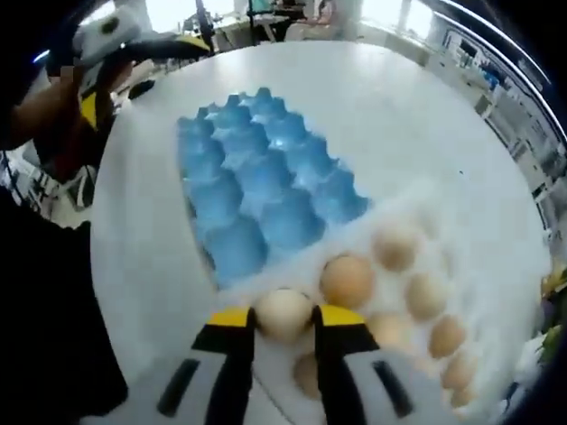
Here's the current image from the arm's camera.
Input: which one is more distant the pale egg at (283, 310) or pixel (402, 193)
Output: pixel (402, 193)
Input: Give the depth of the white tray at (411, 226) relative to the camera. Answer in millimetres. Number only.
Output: 142
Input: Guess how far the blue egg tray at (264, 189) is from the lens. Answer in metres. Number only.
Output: 0.166
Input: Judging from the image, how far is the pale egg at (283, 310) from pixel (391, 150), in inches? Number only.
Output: 9.5
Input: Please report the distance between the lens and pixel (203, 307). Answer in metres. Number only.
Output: 0.146
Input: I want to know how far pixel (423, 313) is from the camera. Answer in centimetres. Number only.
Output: 10.4
